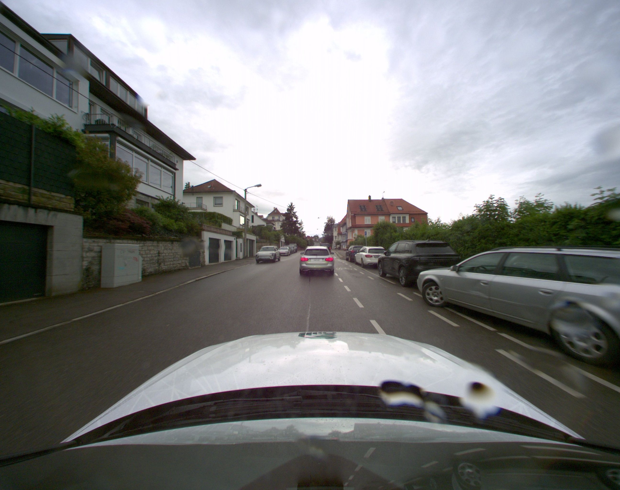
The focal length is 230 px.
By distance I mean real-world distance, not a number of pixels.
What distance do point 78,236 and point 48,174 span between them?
2.10 meters

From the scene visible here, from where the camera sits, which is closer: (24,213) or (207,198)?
(24,213)

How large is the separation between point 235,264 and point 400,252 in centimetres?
1490

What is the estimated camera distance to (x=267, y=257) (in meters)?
21.6

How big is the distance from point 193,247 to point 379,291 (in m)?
13.4

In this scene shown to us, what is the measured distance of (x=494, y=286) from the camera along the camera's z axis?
4.13m

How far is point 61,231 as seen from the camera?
24.9ft

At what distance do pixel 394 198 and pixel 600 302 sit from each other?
2383 inches

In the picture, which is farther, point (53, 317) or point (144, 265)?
point (144, 265)

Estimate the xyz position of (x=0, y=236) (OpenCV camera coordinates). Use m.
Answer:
(-8.51, -0.21, 6.30)

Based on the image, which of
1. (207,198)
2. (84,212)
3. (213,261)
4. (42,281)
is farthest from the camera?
(207,198)

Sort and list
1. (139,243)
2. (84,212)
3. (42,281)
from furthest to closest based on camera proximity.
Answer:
(139,243) > (84,212) > (42,281)

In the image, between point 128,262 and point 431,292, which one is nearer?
point 431,292

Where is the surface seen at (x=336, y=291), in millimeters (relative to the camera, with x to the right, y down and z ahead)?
(729, 1528, 7535)

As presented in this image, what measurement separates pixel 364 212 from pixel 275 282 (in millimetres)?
48621

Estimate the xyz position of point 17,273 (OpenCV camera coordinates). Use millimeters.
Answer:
(-8489, 833, 6630)

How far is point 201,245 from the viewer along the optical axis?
17127 mm

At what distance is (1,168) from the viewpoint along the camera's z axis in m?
6.32

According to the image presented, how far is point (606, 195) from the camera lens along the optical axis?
560 centimetres

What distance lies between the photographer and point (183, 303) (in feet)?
21.7

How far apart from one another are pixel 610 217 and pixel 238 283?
11.4 m

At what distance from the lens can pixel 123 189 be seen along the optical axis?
9481mm

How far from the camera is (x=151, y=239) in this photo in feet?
38.5
